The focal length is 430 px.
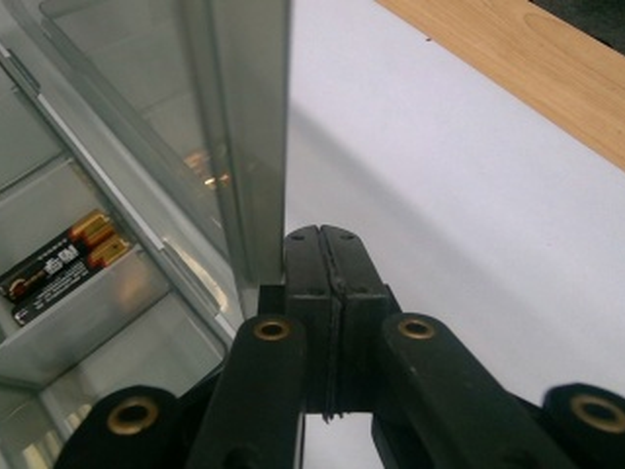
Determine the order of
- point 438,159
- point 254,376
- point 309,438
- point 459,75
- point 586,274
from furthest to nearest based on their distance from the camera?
point 459,75 > point 438,159 > point 586,274 > point 309,438 > point 254,376

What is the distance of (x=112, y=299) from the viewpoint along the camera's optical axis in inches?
5.66

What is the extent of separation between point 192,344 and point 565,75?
0.257 metres

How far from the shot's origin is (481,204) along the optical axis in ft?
0.657

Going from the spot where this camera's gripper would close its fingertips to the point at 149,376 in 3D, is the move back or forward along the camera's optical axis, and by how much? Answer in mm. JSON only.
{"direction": "forward", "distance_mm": 46}

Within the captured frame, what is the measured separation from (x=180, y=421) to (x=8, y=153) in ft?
0.586

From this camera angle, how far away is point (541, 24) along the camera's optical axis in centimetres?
28.2

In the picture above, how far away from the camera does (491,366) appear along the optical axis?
0.546ft

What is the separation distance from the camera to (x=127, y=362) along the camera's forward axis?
0.524 feet

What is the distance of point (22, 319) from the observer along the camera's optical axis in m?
0.156

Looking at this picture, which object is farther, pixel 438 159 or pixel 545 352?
pixel 438 159

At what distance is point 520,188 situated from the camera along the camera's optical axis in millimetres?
204

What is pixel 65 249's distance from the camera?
6.42 inches

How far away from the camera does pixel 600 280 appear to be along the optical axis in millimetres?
186

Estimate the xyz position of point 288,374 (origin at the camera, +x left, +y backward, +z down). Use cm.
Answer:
(0.4, -6.1, 2.0)

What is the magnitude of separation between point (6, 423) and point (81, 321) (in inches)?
1.43

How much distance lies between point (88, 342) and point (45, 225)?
1.93 inches

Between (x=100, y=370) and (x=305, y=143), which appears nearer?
(x=100, y=370)

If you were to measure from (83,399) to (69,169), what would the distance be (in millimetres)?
86

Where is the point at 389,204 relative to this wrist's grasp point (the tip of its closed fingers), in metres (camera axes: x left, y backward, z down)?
(-0.034, -0.086, -0.020)

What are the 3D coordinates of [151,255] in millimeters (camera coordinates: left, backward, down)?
(55, -142, 7)

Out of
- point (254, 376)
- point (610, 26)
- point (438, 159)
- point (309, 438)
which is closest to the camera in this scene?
point (254, 376)

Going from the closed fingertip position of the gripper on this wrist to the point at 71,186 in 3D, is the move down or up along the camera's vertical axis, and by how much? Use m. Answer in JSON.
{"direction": "up", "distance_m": 0.025}

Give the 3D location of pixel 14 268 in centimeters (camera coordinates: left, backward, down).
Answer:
(11.8, -15.9, 1.4)

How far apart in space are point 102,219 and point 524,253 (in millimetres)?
180

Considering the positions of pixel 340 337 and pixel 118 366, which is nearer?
pixel 340 337

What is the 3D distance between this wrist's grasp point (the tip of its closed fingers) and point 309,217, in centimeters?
8.1
